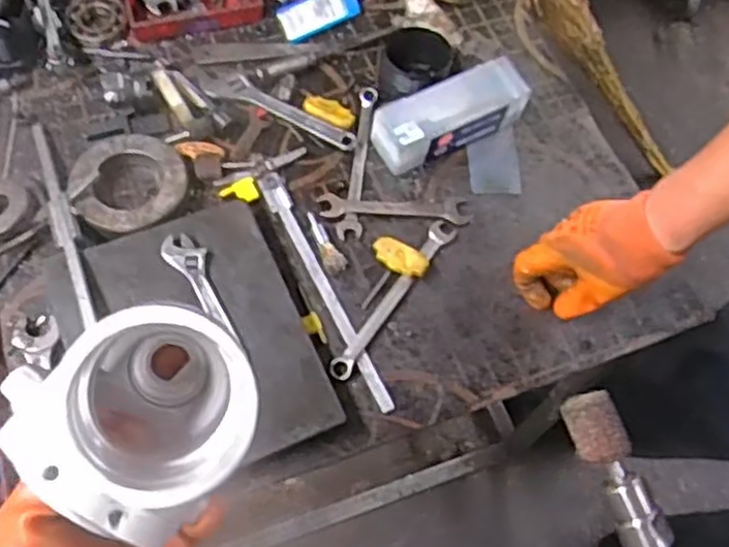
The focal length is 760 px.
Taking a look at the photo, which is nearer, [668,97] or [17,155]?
[17,155]

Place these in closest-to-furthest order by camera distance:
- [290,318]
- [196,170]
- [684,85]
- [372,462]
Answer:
[290,318], [196,170], [372,462], [684,85]

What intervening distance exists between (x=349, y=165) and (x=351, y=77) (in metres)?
0.13

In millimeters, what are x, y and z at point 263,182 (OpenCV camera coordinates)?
(-106, -96, 799)

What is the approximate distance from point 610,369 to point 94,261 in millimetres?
756

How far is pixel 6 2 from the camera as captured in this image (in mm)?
823

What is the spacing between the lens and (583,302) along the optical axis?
0.73 metres

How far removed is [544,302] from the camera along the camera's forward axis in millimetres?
761

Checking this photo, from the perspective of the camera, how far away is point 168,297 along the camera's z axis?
2.273 ft

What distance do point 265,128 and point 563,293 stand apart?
0.37 metres

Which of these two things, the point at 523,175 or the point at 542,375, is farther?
the point at 523,175

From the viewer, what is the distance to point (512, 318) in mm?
758

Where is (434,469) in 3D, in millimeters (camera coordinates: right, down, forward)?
(133, 374, 1456)

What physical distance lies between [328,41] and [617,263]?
1.462ft

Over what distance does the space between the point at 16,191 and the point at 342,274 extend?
1.135 ft

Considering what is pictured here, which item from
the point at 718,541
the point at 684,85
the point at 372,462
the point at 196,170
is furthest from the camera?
the point at 684,85

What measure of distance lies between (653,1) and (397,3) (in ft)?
5.65

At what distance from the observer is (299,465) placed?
2.219 feet

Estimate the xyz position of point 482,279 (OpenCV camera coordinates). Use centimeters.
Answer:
(12.0, 0.6, 77.4)

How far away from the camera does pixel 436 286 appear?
75.8cm

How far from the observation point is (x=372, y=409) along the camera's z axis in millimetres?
703

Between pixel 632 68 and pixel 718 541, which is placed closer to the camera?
pixel 718 541

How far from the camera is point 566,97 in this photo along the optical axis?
0.91m
